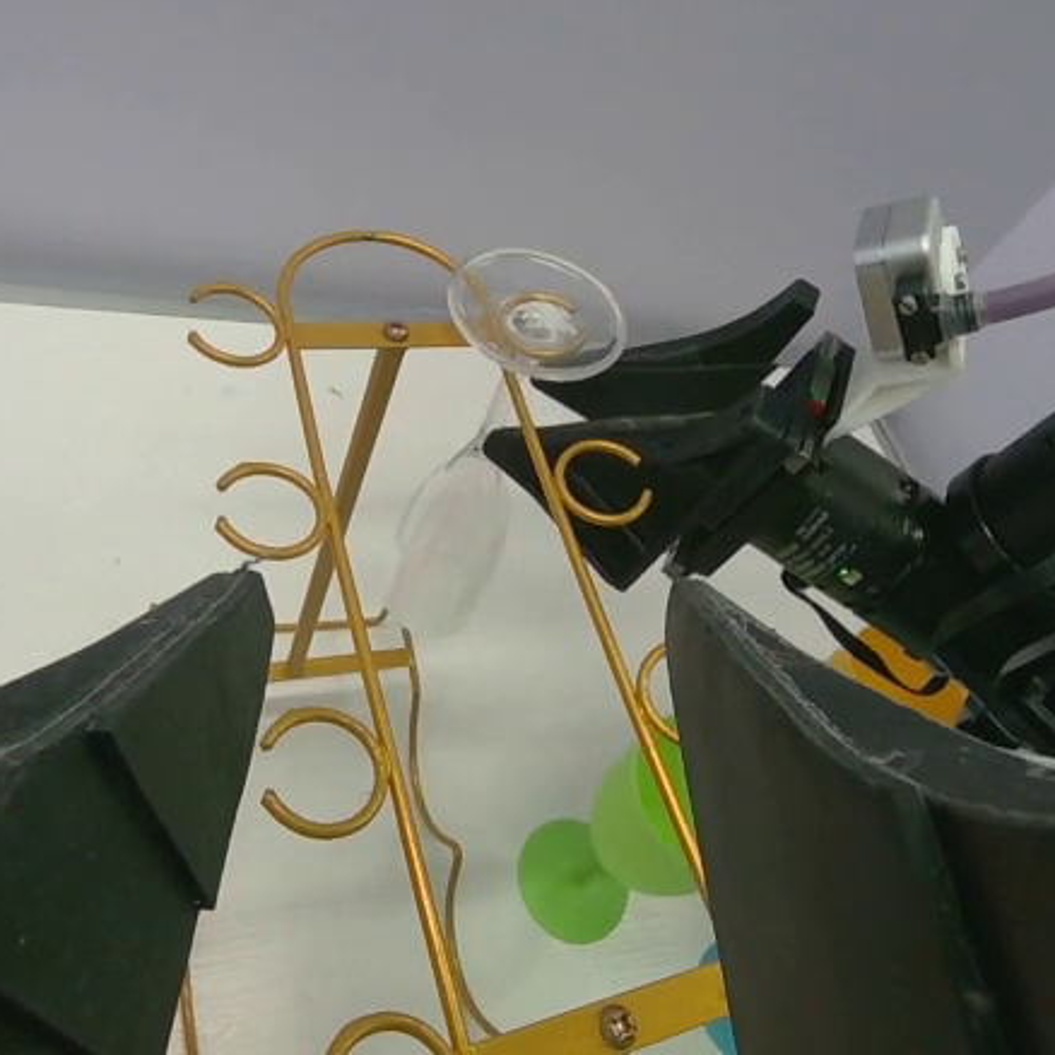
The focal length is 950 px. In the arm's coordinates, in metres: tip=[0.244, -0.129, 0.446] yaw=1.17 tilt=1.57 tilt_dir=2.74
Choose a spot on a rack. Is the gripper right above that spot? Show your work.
Rack: at (665, 1008)
Where the gripper would land: (186, 1029)
Error right in the picture ≈ 0.092 m
Error up in the picture ≈ -0.036 m (as if seen from straight overhead; perspective puts the point's pixel above the landing spot)
Picture right, in the arm's axes = (cos(yaw), sin(yaw)) = (cos(1.17), sin(1.17)) = (0.390, 0.921)
Picture up, in the arm's axes = (-sin(yaw), cos(yaw)) = (-0.921, 0.390)
Move = error right · picture right + error up · picture up = 0.092 · (0.390, 0.921) + (-0.036) · (-0.921, 0.390) = (0.069, 0.071) m
New position = tip + move = (0.244, -0.129) + (0.069, 0.071) = (0.313, -0.058) m
Length of the move = √(0.069² + 0.071²) = 0.099 m
Lined up (within 0.02 m)? 0.099 ≥ 0.02, so no
